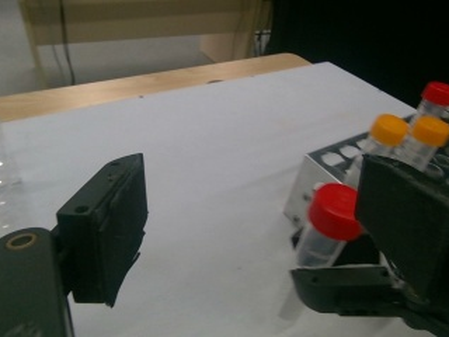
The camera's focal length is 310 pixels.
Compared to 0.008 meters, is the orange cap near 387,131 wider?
yes

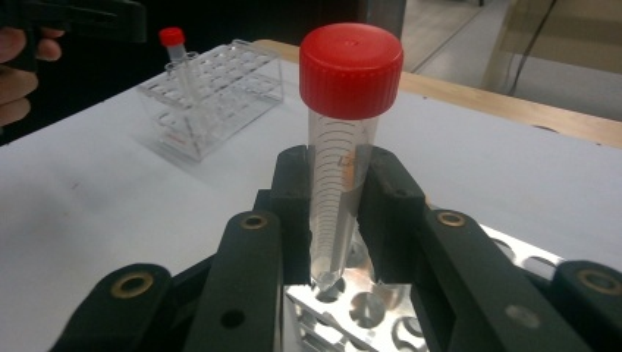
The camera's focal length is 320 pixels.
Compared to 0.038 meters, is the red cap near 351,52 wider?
no

